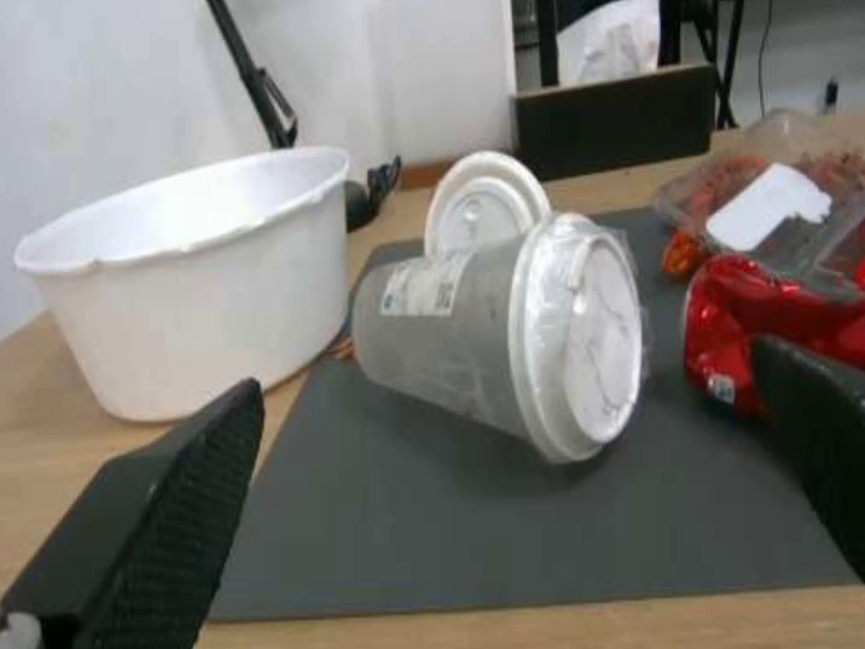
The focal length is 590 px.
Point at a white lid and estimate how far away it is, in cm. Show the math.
Location: (488, 201)
Endpoints: (429, 211), (539, 185)
Apparent size = √((539 - 429)² + (211 - 185)²) = 113 px
Physical size ≈ 7.3 cm
Depth = focal length × physical size / apparent size = 590 × 7.3 / 113 = 38.1 cm
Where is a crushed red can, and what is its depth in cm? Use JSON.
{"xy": [738, 303], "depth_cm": 26.9}
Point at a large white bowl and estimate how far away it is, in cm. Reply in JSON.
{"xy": [195, 282], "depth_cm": 33.4}
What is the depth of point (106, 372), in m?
0.358
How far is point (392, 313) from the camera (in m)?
0.311
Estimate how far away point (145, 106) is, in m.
0.810
